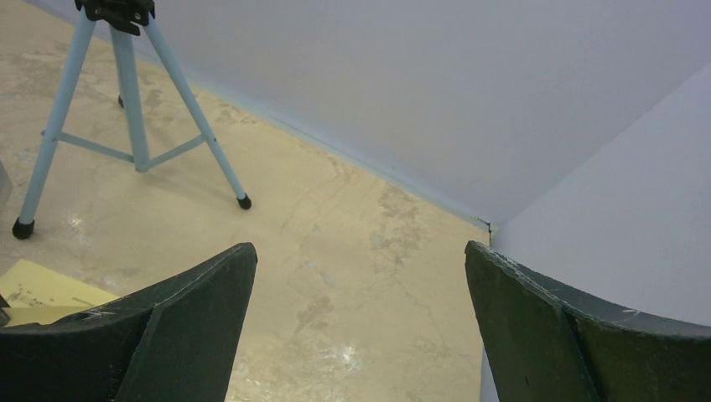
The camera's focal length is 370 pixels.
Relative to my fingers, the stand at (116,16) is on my left.
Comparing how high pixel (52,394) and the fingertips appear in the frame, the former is lower.
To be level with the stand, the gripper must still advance 11.0 inches.
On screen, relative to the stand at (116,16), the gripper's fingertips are lower.
